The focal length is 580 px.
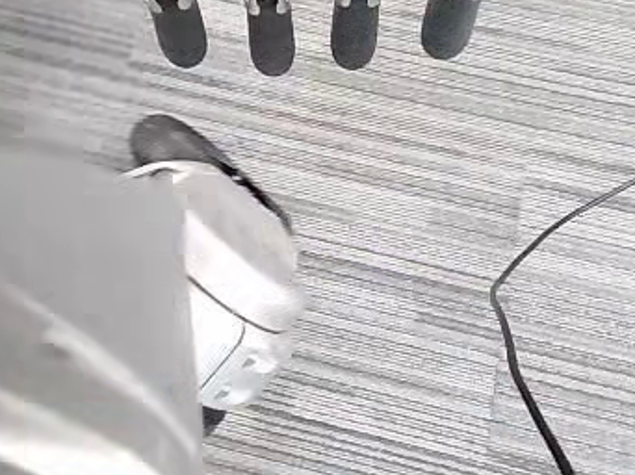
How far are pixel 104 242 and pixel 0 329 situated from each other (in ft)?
0.208

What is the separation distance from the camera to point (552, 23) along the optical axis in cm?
55.3

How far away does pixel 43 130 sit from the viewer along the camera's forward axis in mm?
485

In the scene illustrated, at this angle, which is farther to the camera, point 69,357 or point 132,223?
point 132,223

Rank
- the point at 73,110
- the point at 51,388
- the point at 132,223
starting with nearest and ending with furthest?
the point at 51,388 < the point at 132,223 < the point at 73,110

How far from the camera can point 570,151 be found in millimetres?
532

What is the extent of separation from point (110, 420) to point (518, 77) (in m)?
0.497

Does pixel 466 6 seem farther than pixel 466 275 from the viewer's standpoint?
No

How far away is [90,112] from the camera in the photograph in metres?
0.493

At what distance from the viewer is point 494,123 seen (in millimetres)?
529

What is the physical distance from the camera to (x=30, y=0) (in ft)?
1.672

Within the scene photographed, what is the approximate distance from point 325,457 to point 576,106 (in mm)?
364

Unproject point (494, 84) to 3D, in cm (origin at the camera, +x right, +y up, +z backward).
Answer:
(15.2, 13.4, -53.6)

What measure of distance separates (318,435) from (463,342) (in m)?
0.135

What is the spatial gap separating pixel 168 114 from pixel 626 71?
1.314 feet

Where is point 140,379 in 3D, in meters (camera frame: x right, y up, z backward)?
(-0.047, -0.038, -0.152)

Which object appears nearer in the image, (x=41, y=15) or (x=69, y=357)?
(x=69, y=357)

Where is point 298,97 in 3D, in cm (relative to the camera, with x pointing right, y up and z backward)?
(-1.8, 12.4, -51.8)

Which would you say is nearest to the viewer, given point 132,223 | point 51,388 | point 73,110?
point 51,388

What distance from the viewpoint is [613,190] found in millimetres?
531

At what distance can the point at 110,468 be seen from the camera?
12.9 centimetres

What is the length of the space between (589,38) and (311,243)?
30.9 cm

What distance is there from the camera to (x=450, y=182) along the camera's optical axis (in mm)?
515
